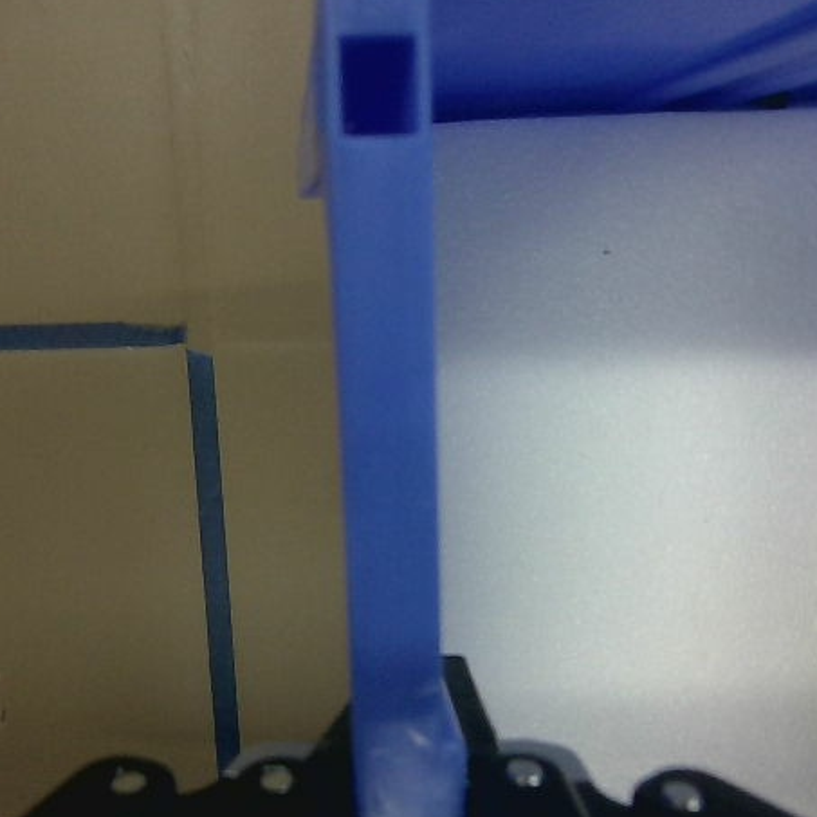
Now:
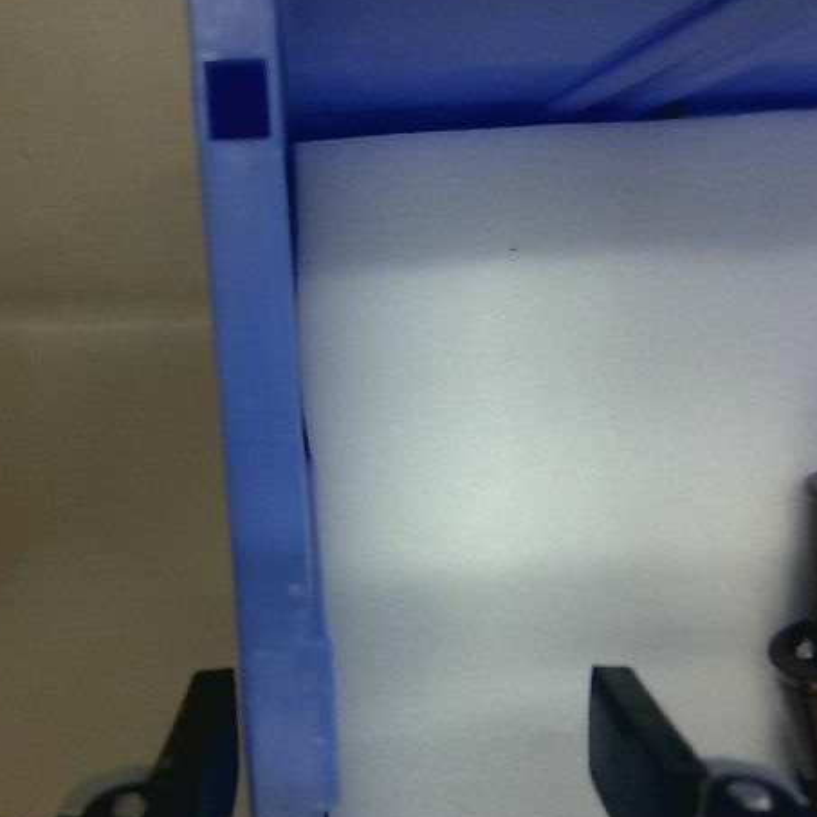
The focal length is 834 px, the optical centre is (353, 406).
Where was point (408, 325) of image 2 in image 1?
out of view
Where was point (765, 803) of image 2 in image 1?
on the gripper
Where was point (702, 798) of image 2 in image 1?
on the gripper
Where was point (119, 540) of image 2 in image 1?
out of view
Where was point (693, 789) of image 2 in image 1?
on the gripper
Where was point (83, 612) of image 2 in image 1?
out of view
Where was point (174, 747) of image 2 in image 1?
on the gripper
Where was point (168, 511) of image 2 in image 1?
out of view
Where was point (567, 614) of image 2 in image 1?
out of view
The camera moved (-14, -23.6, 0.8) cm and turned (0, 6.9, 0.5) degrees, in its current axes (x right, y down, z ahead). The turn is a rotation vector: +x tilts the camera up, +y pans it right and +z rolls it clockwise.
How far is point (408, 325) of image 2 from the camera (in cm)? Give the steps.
In image 1: out of view, so can't triangulate
Depth by eye ≈ 24.1 cm
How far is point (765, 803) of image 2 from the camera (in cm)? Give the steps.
In image 1: it moves with the camera, so can't triangulate
Depth by eye ≈ 10.6 cm
